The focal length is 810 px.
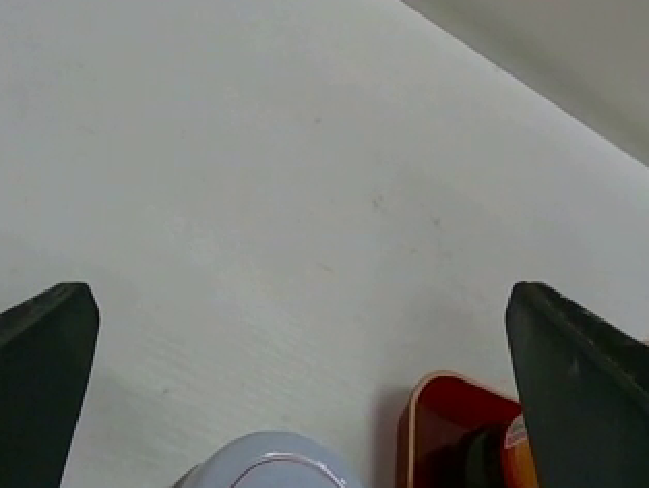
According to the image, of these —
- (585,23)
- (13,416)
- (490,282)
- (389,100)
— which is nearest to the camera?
(13,416)

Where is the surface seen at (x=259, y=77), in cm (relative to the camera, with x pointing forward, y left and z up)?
(45.7, 3.7, 9.5)

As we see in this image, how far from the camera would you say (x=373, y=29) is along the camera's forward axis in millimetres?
551

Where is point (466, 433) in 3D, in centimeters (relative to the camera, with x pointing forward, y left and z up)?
(39.3, -6.9, -9.1)

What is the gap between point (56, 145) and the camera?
1.168 ft

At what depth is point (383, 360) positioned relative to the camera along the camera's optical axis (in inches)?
15.67

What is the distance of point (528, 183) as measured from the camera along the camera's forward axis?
55.7cm

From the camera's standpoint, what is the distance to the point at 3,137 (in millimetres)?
343

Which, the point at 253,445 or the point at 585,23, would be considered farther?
the point at 585,23

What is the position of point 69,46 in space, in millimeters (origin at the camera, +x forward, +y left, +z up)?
(390, 125, 97)

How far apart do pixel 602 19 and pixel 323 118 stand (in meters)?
0.281

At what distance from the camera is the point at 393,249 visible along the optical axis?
0.444m

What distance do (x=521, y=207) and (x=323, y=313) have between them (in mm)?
205

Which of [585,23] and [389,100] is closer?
[389,100]

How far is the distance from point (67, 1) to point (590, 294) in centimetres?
36.5

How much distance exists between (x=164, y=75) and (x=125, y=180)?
0.254 feet

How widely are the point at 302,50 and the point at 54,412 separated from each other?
39.3 centimetres

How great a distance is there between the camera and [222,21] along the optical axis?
465 mm

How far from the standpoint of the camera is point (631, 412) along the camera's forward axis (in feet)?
0.300

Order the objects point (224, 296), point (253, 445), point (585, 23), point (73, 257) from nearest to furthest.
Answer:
point (253, 445)
point (73, 257)
point (224, 296)
point (585, 23)

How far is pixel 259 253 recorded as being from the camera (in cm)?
38.9

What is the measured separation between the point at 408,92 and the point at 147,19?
0.607 ft

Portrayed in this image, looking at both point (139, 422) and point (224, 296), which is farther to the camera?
point (224, 296)
